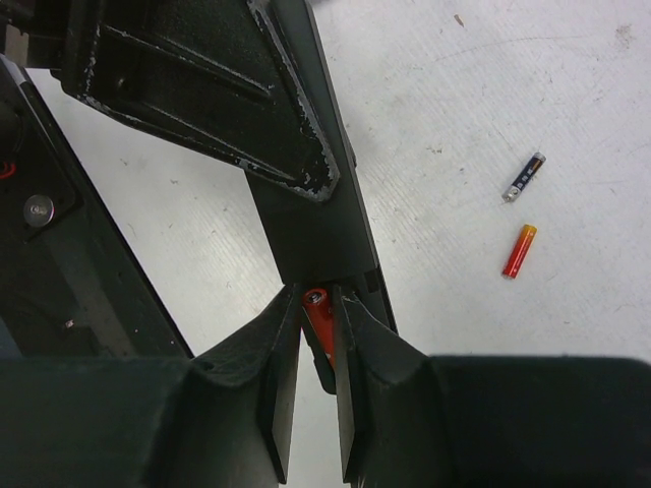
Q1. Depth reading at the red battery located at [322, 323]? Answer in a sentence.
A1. The distance from the camera to the red battery located at [322, 323] is 0.149 m.

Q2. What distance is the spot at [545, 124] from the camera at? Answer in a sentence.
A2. Measured from the camera, the spot at [545, 124] is 0.319 m away.

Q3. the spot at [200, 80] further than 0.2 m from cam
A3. nope

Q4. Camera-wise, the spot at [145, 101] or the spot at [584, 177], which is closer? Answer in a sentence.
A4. Comparing the spot at [145, 101] with the spot at [584, 177], the nearer to the camera is the spot at [145, 101].

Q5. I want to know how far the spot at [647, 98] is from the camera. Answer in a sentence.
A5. The distance from the camera to the spot at [647, 98] is 0.310 m.

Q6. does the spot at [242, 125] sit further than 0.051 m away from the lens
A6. yep

